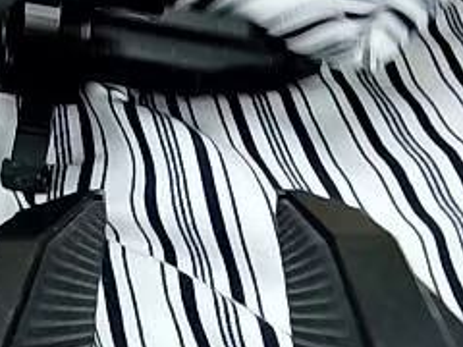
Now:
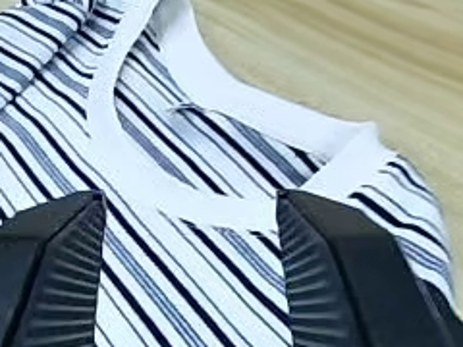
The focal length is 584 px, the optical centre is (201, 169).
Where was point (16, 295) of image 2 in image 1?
on the gripper
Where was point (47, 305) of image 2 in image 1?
on the gripper
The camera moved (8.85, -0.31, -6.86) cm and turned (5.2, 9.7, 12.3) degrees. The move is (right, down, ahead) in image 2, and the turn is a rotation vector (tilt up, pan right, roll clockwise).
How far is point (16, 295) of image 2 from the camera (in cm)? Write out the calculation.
Match in image 1: it moves with the camera, so can't triangulate
Depth ≈ 6.8 cm
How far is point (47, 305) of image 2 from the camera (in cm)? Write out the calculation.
Match in image 1: it moves with the camera, so can't triangulate
Depth ≈ 7.2 cm
